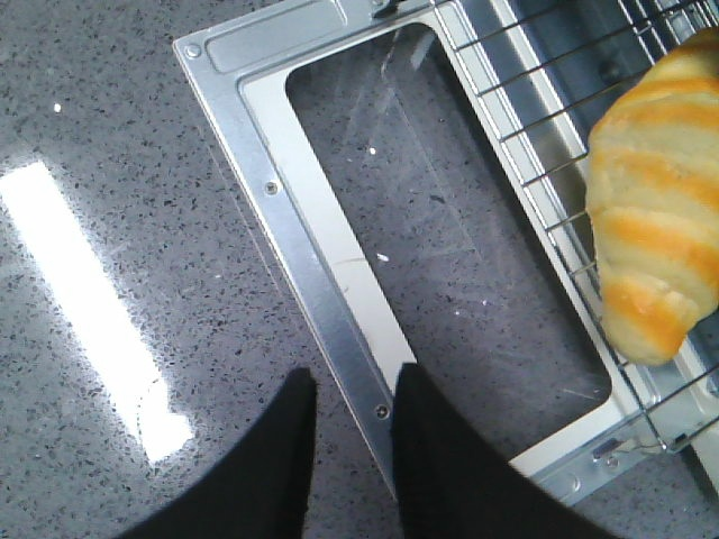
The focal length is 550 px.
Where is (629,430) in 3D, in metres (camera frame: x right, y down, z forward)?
(0.136, 0.089, 0.284)

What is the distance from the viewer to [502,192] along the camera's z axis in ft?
1.073

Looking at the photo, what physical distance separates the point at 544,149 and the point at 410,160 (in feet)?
0.240

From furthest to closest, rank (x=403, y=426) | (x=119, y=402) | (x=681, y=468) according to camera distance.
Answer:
(x=681, y=468) → (x=119, y=402) → (x=403, y=426)

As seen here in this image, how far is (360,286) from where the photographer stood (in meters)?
0.265

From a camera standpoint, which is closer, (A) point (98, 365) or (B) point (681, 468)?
(A) point (98, 365)

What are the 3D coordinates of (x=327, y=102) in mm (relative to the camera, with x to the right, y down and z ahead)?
(-20, -88, 311)

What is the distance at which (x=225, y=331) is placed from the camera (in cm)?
28.3

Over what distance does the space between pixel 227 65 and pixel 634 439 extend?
0.276 meters

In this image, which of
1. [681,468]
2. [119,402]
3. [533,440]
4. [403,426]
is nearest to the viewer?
[403,426]

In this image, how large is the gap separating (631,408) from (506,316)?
78 mm

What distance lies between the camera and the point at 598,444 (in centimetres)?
28.0

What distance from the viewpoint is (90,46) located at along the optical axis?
0.288 m

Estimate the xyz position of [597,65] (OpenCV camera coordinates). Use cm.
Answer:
(12.8, -10.6, 30.5)

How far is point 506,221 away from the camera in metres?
0.326

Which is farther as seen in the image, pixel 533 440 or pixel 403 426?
pixel 533 440

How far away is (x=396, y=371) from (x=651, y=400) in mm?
138

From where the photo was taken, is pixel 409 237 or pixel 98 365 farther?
pixel 409 237

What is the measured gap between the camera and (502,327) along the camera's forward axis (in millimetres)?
317

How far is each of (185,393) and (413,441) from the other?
0.196 m

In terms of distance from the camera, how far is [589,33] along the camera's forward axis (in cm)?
30.9

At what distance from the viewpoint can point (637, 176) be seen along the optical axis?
229mm

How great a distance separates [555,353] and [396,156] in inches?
5.79
